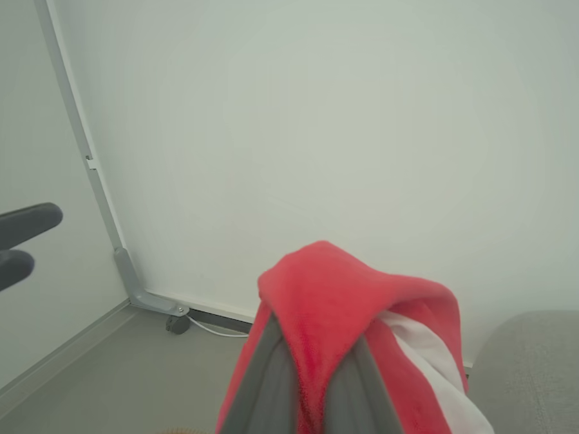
Q1. Given the surface at <153, 2> and the surface at <530, 225>, return the one farther from the camera. Answer in a sentence.
A1. The surface at <153, 2> sits farther back.

Q2. How far is the surface at <519, 103> from the surface at <411, 117>? Answer in a sentence.
A2. My estimate is 0.157 m.

Q3. what depth is the surface at <411, 117> at
Tell me briefly.
A3. Estimated at 0.532 m.

Q4. From the camera's point of view, how much farther is the surface at <337, 137> than the surface at <519, 103>? Tell me briefly.
A4. 0.138 m, approximately.

